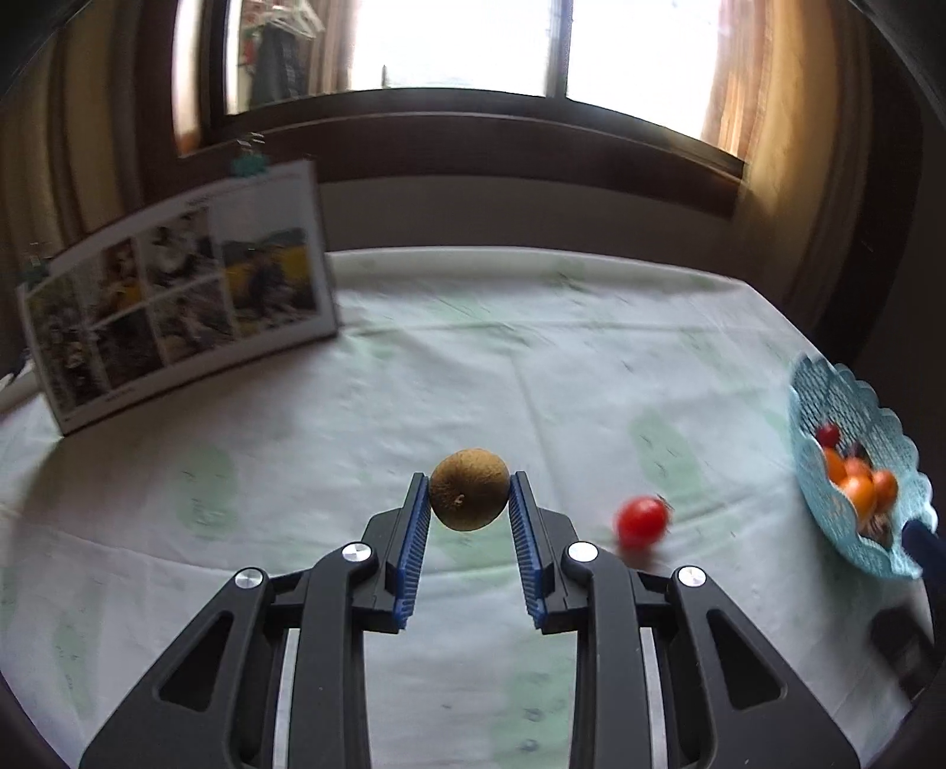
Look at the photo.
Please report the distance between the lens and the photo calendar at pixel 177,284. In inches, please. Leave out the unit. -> 7.5
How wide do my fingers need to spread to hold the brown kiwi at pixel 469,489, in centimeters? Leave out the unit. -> 2.6
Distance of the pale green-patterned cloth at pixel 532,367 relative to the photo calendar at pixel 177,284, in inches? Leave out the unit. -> 10.5
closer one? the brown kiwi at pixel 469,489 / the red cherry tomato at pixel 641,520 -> brown kiwi
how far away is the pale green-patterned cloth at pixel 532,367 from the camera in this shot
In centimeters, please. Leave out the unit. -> 25.1
